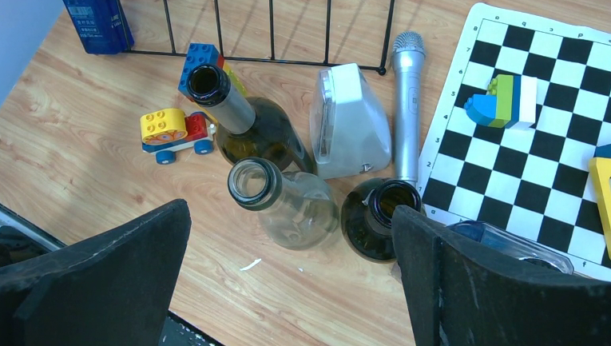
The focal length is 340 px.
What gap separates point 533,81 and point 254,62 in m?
0.401

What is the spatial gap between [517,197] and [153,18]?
648 mm

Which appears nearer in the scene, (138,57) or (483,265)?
(483,265)

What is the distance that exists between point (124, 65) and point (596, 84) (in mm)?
729

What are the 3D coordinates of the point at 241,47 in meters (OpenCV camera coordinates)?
(-0.106, -0.208, 0.562)

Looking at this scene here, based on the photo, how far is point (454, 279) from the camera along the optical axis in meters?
0.087

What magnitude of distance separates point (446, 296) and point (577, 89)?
0.525m

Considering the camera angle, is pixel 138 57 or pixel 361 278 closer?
pixel 361 278

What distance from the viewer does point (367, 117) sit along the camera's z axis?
13.26 inches

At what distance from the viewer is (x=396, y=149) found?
46.6 cm

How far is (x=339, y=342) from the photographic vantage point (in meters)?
0.447

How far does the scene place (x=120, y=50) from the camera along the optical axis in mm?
569

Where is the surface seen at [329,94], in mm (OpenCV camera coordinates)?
(22, -71, 310)

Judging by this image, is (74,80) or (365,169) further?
(74,80)

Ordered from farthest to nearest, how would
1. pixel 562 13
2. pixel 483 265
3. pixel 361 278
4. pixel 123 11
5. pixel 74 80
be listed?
pixel 74 80 > pixel 123 11 > pixel 562 13 > pixel 361 278 > pixel 483 265

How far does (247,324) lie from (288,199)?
0.306 metres

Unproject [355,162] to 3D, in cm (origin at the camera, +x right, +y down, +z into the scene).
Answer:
(6.4, -1.3, 43.9)

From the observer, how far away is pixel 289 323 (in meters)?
0.461

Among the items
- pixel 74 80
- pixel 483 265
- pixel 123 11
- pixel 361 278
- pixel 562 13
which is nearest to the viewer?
pixel 483 265

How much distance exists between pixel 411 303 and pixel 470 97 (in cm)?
44.5

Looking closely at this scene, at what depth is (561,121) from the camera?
46.2 cm

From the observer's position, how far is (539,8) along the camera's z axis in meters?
0.500

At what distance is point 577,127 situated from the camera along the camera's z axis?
1.500 ft
